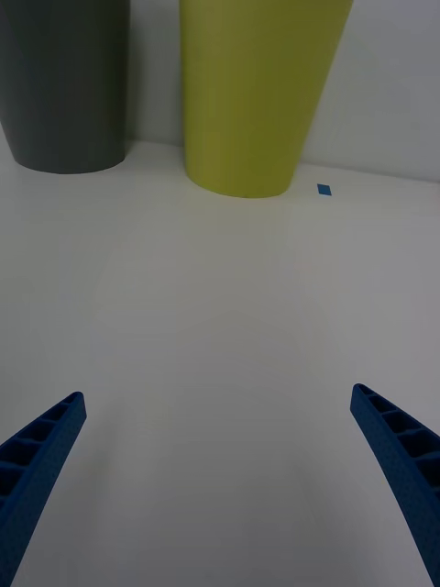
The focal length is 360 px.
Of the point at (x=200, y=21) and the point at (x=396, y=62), the point at (x=396, y=62) is lower.
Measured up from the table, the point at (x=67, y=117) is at 7.1 cm.
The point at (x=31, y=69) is 12.1 cm above the table.
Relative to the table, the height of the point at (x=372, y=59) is 15.9 cm.
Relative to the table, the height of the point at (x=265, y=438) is 0.0 cm.
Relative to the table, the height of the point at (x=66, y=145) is 3.8 cm.
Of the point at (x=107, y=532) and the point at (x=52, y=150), the point at (x=107, y=532) is lower.
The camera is 20.5 cm above the table.
